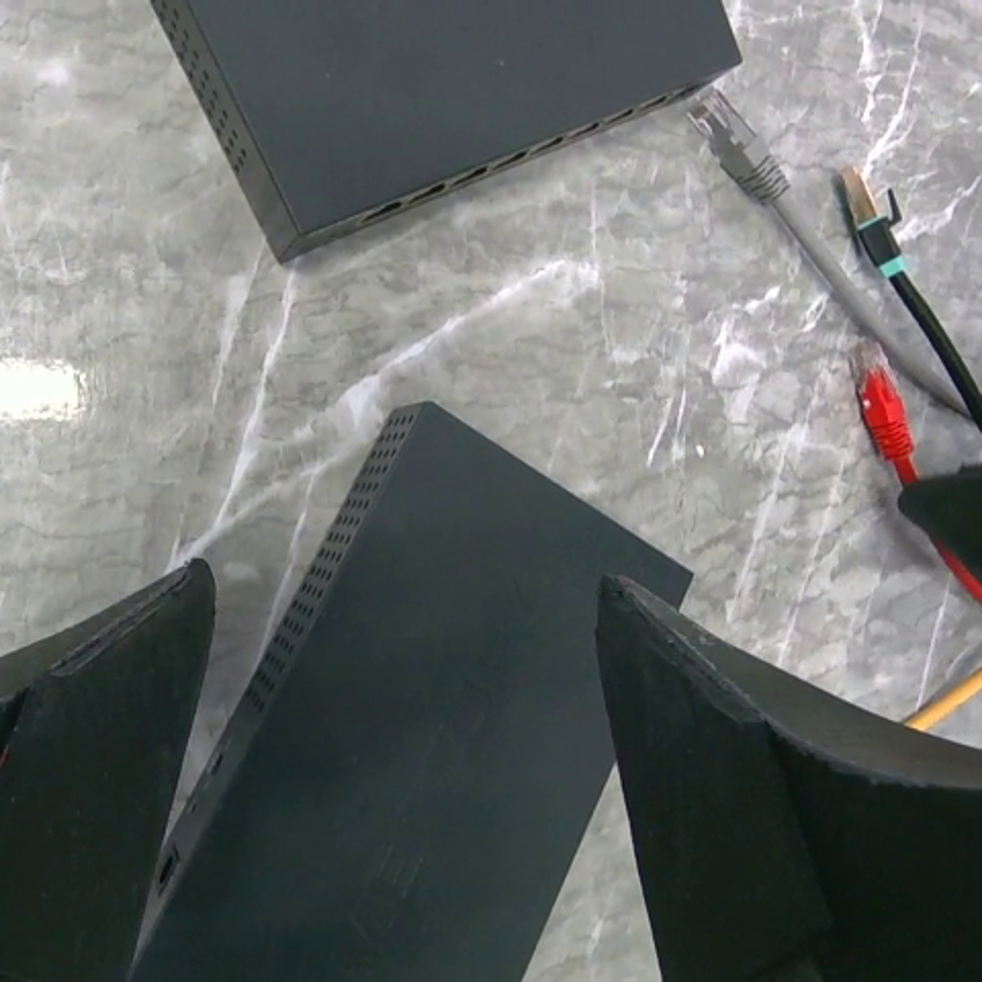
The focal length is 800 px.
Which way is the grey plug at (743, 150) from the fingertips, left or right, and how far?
right: 109 mm

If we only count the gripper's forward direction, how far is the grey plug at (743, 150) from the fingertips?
about 184 mm

